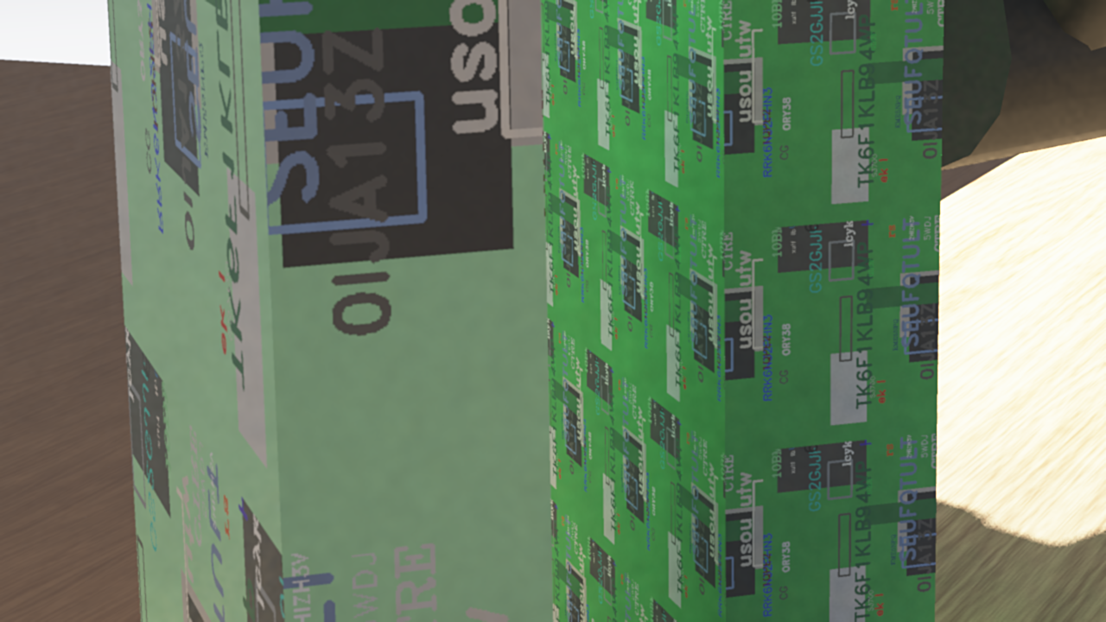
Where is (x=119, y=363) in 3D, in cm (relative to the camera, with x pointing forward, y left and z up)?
(375.5, 57.5, -6.9)

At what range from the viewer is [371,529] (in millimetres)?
533

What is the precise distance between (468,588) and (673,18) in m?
0.176

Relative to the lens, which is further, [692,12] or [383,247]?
[692,12]

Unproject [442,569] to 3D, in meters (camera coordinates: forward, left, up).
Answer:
(0.539, 0.021, -0.049)

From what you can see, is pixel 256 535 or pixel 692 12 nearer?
pixel 256 535

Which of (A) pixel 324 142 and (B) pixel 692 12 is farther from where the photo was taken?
(B) pixel 692 12

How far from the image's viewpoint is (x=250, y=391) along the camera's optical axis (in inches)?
21.49

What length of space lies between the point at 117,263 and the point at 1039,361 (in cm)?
334.6

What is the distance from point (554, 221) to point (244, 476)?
0.741ft

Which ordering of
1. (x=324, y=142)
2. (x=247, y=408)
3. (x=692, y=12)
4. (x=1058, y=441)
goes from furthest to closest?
(x=1058, y=441), (x=692, y=12), (x=247, y=408), (x=324, y=142)

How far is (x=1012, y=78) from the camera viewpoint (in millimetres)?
862

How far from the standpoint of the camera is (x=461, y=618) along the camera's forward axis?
1.779 feet

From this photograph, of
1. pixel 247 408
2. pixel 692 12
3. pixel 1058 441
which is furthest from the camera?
pixel 1058 441

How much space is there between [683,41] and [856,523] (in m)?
0.121

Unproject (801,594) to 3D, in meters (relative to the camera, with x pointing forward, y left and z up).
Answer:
(0.665, -0.058, -0.067)

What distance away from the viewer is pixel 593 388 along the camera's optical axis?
0.748 metres

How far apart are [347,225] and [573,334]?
0.248 m

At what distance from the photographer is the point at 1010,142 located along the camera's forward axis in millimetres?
887

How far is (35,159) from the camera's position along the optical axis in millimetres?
5231

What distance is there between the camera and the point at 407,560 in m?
0.536

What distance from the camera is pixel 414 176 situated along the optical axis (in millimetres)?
520

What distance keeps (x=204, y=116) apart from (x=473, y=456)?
93mm
